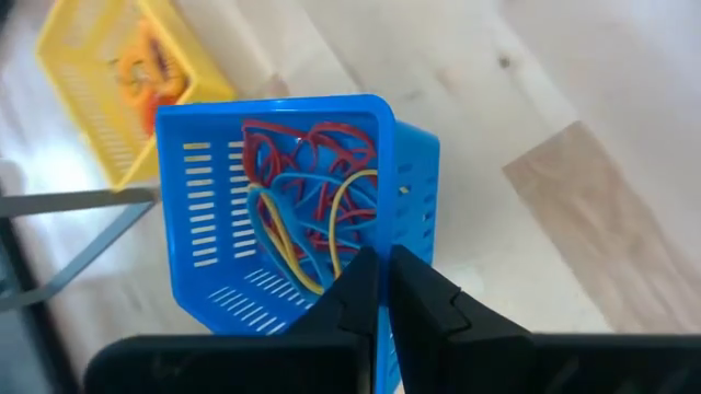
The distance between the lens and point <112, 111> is 0.289 m.
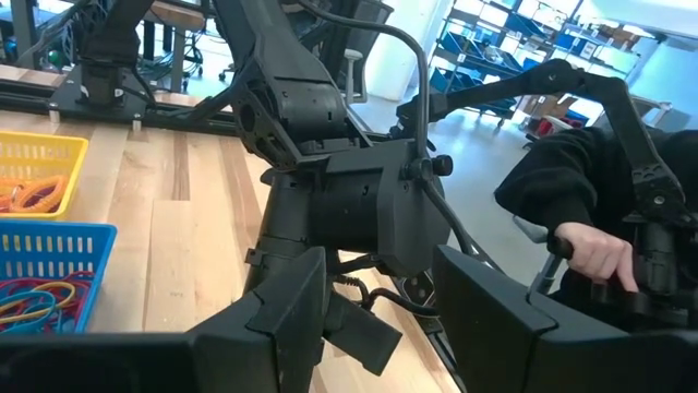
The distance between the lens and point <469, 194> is 3.011 m.
